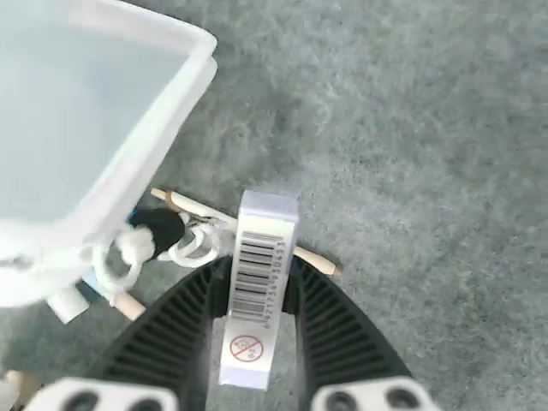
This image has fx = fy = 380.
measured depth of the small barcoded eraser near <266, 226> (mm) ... 110
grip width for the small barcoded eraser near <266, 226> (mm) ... 17
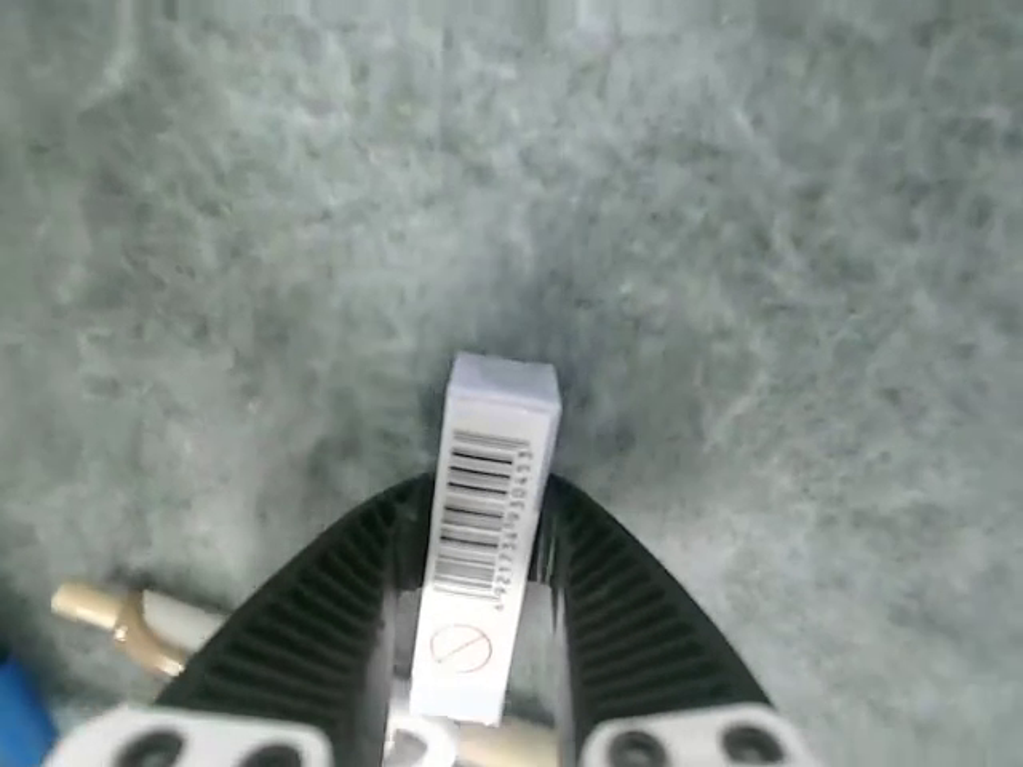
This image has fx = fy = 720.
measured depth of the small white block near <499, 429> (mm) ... 102
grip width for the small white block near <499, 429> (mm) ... 16
